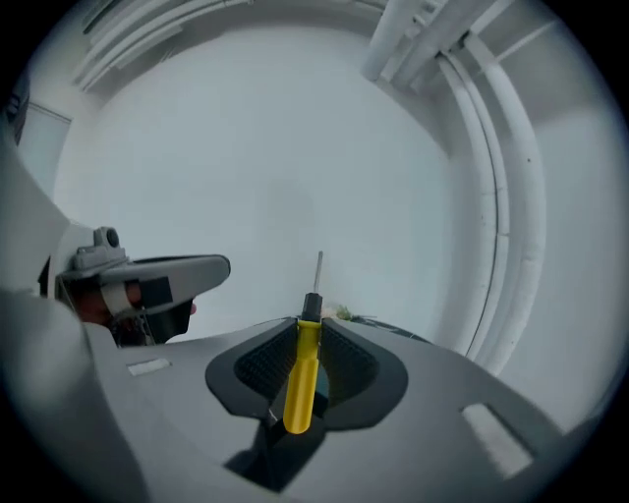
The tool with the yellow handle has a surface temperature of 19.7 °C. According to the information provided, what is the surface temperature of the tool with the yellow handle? 19.7 °C
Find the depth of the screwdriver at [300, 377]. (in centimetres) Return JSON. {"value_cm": 9.6}
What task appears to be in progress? Handling a hand tool with a gripper.
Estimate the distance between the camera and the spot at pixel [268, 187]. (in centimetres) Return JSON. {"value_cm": 54.1}
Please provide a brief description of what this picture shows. A wide-angle view shows a hand tool with a yellow handle in front of dark gripper pads on a grey device, with a pale surface and white pipes beyond it.
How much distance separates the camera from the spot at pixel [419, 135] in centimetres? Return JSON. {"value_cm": 56.0}
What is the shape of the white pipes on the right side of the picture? They are long and cylindrical, appearing curved in the wide-angle view.
